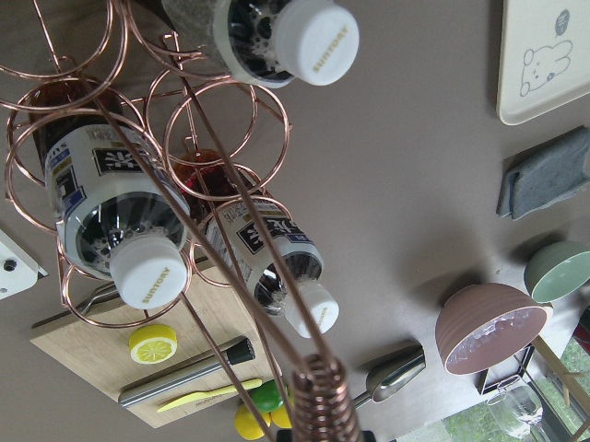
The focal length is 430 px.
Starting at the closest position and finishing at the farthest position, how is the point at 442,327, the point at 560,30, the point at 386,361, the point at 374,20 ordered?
1. the point at 374,20
2. the point at 560,30
3. the point at 442,327
4. the point at 386,361

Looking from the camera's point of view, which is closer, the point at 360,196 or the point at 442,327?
the point at 360,196

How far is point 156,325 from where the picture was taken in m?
0.555

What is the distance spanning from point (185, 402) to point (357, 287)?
333 millimetres

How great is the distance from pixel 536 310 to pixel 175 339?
596mm

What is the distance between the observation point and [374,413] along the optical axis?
1.055m

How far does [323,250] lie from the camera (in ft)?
1.919

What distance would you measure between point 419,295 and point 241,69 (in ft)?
1.992

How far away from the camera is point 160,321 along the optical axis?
556 millimetres

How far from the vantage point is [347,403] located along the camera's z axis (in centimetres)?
17.2

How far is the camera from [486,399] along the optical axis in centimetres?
124.0

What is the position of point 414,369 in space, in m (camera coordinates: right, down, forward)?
(0.244, 0.301, 0.881)

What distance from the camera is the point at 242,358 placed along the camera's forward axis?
62.4 cm

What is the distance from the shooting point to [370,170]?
514 millimetres

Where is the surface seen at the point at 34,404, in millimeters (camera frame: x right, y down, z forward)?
(-378, 263, 618)

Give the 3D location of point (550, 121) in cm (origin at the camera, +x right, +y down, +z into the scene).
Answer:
(32.9, -13.3, 55.2)

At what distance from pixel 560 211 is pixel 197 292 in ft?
1.942

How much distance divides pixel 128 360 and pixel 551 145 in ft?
2.121

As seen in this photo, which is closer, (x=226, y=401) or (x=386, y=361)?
(x=226, y=401)

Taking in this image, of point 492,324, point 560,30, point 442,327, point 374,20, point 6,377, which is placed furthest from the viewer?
point 492,324

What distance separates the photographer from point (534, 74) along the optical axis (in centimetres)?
48.7

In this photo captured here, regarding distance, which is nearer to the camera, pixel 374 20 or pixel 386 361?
pixel 374 20

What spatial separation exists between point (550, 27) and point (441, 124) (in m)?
0.145
